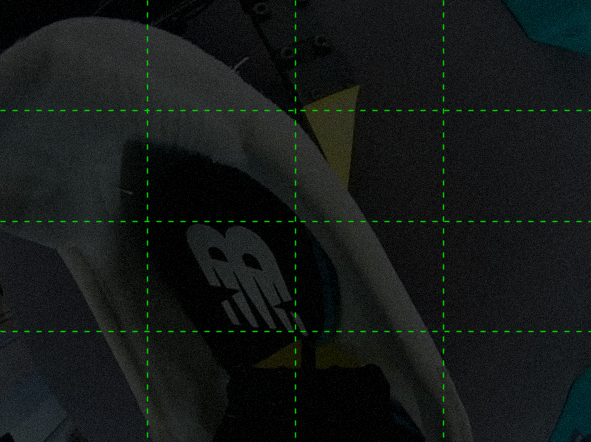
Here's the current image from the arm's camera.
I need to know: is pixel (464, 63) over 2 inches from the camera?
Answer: yes
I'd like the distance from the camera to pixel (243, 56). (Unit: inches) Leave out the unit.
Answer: 4.9
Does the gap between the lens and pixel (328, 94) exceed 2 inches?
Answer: yes
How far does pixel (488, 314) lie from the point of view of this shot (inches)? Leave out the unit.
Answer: 5.0
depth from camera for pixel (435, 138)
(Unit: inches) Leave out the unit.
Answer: 4.8
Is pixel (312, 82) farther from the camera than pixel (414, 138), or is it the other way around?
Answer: pixel (414, 138)
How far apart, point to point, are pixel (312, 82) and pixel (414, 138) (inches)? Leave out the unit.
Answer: 3.1
